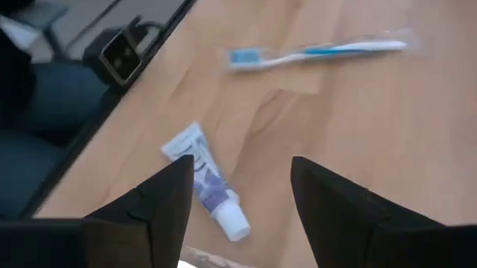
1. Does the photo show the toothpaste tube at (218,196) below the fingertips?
Yes.
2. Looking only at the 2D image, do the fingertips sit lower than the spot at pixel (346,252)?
No.
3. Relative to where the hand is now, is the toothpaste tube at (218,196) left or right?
Left.
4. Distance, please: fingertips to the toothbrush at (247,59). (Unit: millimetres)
Approx. 171mm.
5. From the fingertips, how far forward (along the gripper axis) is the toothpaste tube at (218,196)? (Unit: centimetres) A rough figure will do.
Approx. 5cm.
